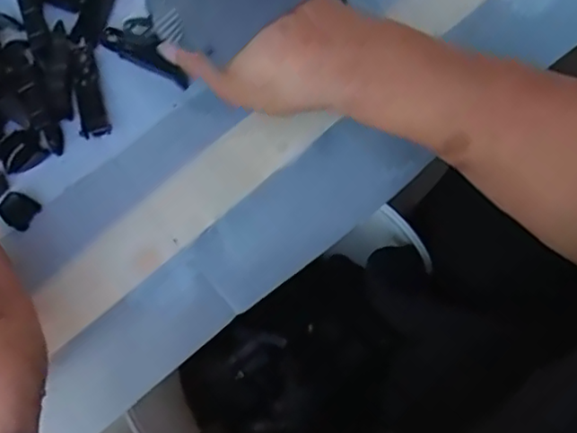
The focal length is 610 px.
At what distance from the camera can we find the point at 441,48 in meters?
0.319

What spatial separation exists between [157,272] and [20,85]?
0.465 feet

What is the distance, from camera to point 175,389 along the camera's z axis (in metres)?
0.659

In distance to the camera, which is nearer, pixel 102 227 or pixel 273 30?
pixel 273 30

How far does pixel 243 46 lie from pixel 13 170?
0.526ft

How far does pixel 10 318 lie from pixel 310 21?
0.204 metres

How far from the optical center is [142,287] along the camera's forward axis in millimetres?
347

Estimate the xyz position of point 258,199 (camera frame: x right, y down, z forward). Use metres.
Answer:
(-0.017, -0.010, 0.361)

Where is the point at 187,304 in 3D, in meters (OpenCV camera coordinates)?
(-0.058, 0.050, 0.356)

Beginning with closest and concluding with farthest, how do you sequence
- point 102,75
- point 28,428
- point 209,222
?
1. point 28,428
2. point 209,222
3. point 102,75

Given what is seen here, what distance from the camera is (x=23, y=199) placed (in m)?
0.361

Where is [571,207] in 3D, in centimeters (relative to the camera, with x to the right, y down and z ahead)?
(15.2, -0.5, 32.2)

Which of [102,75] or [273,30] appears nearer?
[273,30]

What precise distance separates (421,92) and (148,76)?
0.171 m

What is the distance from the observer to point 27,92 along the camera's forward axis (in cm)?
37.3

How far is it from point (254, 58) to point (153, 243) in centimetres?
11.8

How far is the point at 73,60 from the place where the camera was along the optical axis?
0.384 m

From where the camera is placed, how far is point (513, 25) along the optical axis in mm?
374

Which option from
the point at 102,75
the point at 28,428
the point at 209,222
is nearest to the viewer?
the point at 28,428

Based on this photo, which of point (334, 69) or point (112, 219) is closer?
point (334, 69)

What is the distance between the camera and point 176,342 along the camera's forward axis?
0.362 metres

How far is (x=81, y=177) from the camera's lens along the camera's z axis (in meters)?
0.366

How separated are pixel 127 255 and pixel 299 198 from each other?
0.347 feet
